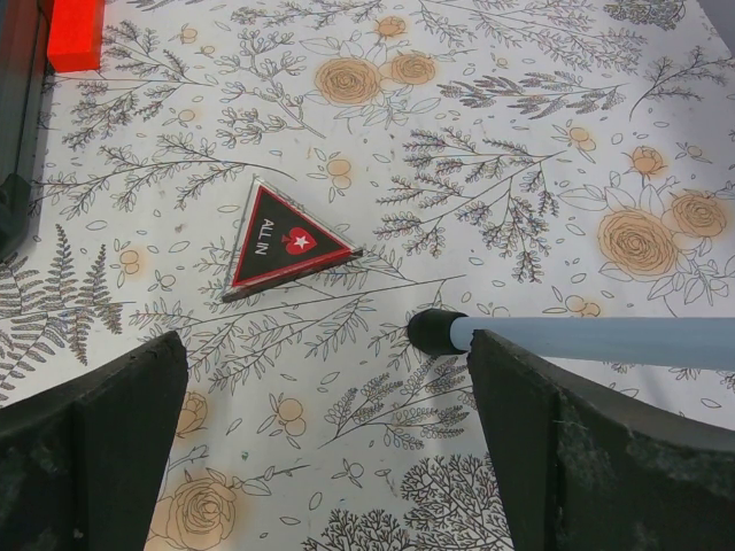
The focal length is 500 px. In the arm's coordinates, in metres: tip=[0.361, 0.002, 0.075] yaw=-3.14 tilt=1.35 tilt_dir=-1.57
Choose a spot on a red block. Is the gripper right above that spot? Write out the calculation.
Red block: at (72, 40)
Where the gripper would land: (327, 400)
Gap right in the picture ≈ -0.150 m
Gap up in the picture ≈ 0.204 m
Picture right, in the arm's axes = (cos(yaw), sin(yaw)) = (cos(-3.14), sin(-3.14)) = (-1.000, -0.002)
Picture up, in the arm's axes = (-sin(yaw), cos(yaw)) = (0.002, -1.000)
Move = gap right × picture right + gap up × picture up = -0.150 × (-1.000, -0.002) + 0.204 × (0.002, -1.000) = (0.150, -0.204) m
Goal = tip + move = (0.361, 0.002) + (0.150, -0.204) = (0.511, -0.202) m
Length of the move = √(0.150² + (-0.204)²) = 0.253 m
Lined up (within 0.02 m)? 0.253 ≥ 0.02, so no
